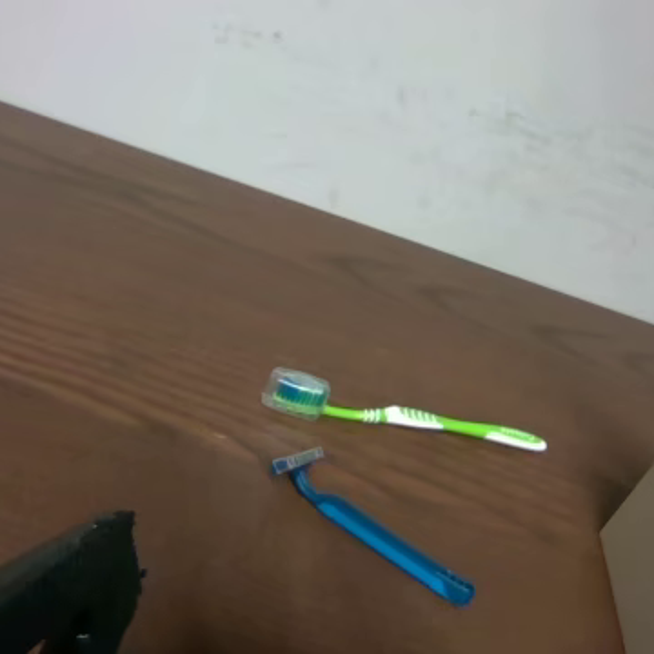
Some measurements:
The sideways correction needed to align the end effector with the blue razor is 0.6 inches right.
Measured in the wrist cam image, the blue razor's vertical distance from the end effector's aim line is 6.2 inches down.
The gap from the gripper tips to the green toothbrush is around 10.0 inches.
In the pointing direction, the distance still to close between the jaws and the blue razor is 5.1 inches.
